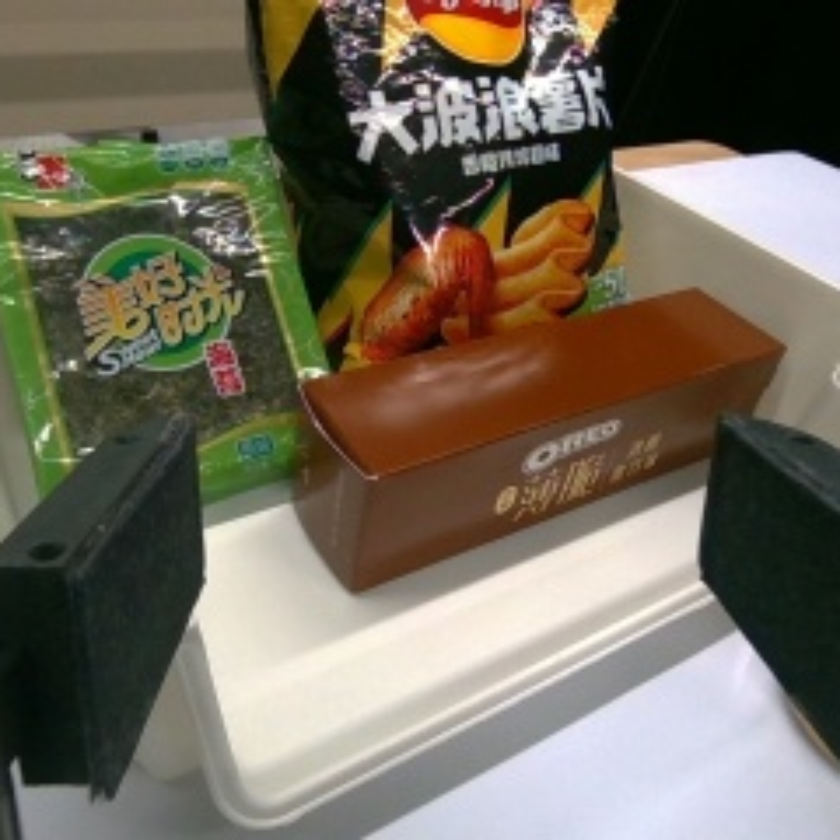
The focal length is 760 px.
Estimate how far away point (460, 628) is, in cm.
23.8
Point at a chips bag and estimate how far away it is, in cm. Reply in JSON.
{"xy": [432, 96], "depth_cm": 25.3}
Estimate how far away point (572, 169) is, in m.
0.28
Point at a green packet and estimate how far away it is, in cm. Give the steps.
Location: (134, 236)
Edges: (7, 349), (299, 276)
Size in pixels = √((299 − 7)² + (349 − 276)²) = 301 px
Physical size ≈ 10.2 cm
Distance from the camera = focal length × physical size ÷ size in pixels = 760 × 10.2 ÷ 301 = 25.8 cm
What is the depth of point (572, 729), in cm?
21.6
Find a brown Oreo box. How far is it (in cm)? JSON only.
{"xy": [474, 435], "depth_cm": 23.0}
